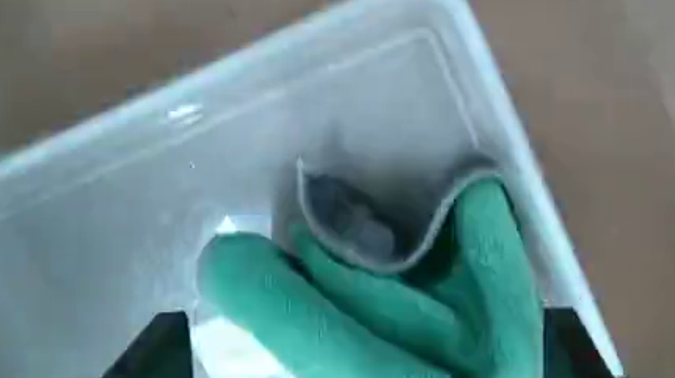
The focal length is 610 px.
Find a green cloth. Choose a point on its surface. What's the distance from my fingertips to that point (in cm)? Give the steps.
Where the fingertips would meet: at (372, 313), depth ≈ 15.6 cm
Green cloth: at (426, 353), depth ≈ 20.5 cm
Ahead = object depth − fingertip depth = 20.5 − 15.6 = 4.9 cm
Right of the fingertips ≈ 1.5 cm
Down from the fingertips ≈ 3.1 cm
Straight-line distance = √(ahead² + right² + down²) = √(4.9² + 1.5² + 3.1²) = 6.0 cm
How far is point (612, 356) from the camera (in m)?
0.256
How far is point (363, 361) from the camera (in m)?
0.192
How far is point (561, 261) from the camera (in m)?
0.250
